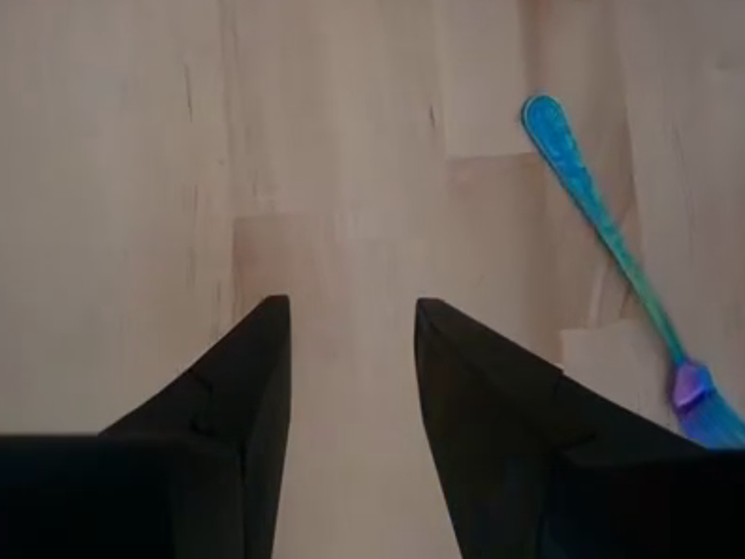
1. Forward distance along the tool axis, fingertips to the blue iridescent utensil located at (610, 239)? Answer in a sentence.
For the fingertips to be even with the blue iridescent utensil located at (610, 239), the arm must advance 16 cm.
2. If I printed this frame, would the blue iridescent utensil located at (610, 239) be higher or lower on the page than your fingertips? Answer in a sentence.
The blue iridescent utensil located at (610, 239) is higher in the frame.
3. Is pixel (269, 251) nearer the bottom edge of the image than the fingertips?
No.
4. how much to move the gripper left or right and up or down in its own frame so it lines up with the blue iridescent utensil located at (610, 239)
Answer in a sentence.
The in-plane displacement from the gripper axis to the blue iridescent utensil located at (610, 239) amounts to 12 cm to the right and 4 cm down.
